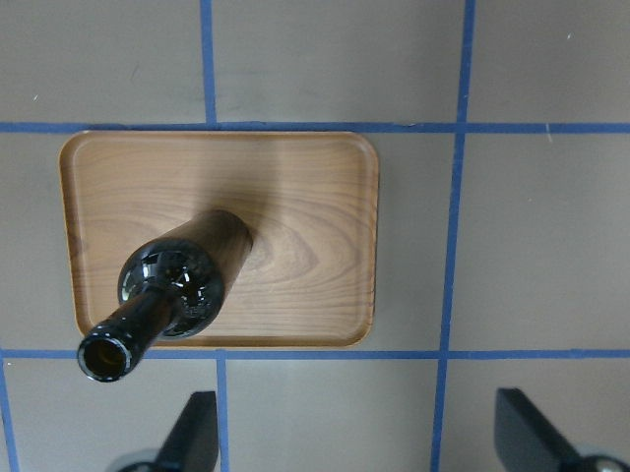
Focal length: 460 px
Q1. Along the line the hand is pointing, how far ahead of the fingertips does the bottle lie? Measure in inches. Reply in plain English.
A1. About 5.1 inches.

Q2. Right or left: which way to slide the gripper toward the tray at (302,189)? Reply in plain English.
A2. left

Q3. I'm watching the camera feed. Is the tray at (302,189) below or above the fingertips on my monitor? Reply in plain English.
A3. The tray at (302,189) appears above the fingertips in the camera image.

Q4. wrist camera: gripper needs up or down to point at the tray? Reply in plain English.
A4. In the picture, up.

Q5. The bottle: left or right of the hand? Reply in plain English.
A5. Left, that's it.

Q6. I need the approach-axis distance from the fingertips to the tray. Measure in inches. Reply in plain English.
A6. I'd say 11.9 inches.

